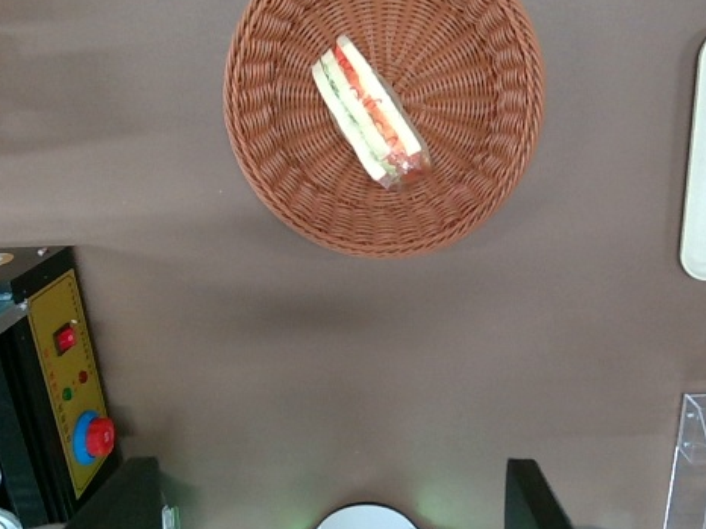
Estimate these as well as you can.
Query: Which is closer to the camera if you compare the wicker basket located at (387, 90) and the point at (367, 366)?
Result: wicker basket located at (387, 90)
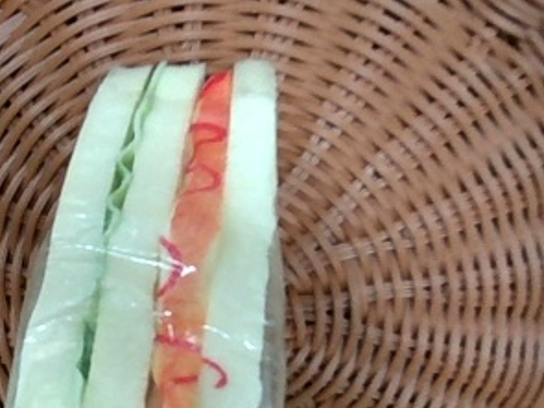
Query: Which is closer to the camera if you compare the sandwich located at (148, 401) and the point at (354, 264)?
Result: sandwich located at (148, 401)
